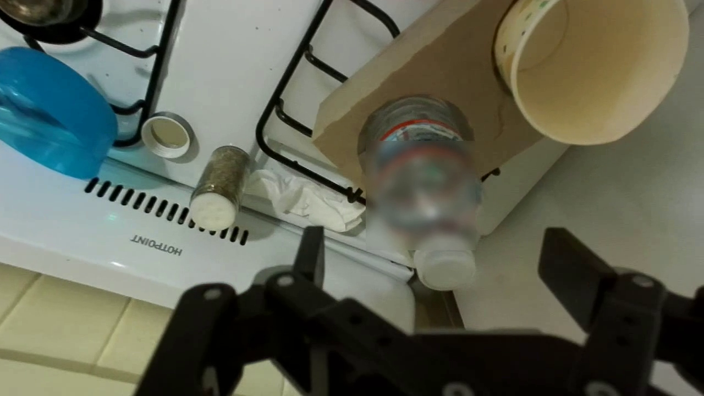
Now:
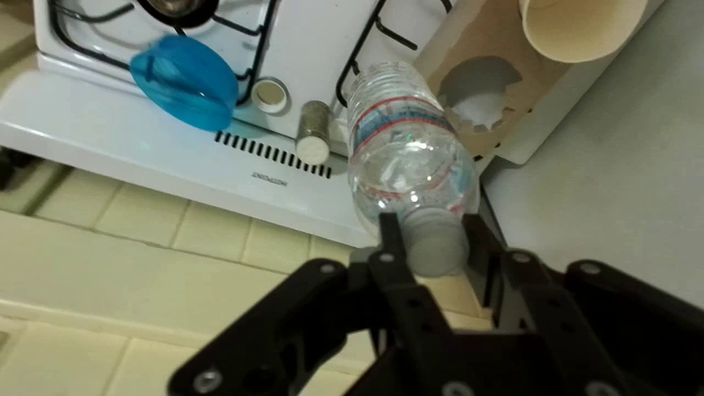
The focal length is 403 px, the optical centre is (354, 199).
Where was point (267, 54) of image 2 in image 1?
[165, 83]
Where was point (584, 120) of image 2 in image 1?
[559, 189]
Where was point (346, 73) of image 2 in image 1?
[269, 114]
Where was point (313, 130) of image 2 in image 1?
[218, 184]
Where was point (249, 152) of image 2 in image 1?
[134, 207]
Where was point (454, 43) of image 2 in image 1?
[398, 80]
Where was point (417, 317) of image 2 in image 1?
on the gripper
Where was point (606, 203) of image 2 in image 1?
hidden
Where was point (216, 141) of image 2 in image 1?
[87, 191]
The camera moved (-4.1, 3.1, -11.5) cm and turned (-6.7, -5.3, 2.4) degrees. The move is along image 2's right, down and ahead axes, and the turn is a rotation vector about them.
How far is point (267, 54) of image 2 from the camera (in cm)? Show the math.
Same point in image 1: (165, 83)
Lens distortion: small
Without the rotation = (165, 83) rotated by (6.7, 5.3, -2.4) degrees = (197, 43)
Parallax in x = 197 - 267 = -70 px
Pixels from centre = 197 - 354 = -157 px
Depth = (focal length * move right - pixels from centre * move ahead) / parallax = (403 * (-4.1) - (-157) * (-11.5)) / (-70) = (-1652.3 - 1805.5) / (-70) = -3457.8 / (-70) = 49.4 cm
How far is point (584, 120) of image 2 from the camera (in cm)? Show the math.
Same point in image 1: (559, 189)
Lens distortion: small
Without the rotation = (559, 189) rotated by (6.7, 5.3, -2.4) degrees = (609, 130)
Parallax in x = 609 - 584 = 25 px
Pixels from centre = 609 - 354 = 255 px
Depth = (focal length * move right - pixels from centre * move ahead) / parallax = (403 * (-4.1) - 255 * (-11.5)) / 25 = (-1652.3 - (-2932.5)) / 25 = 1280.2 / 25 = 51.2 cm
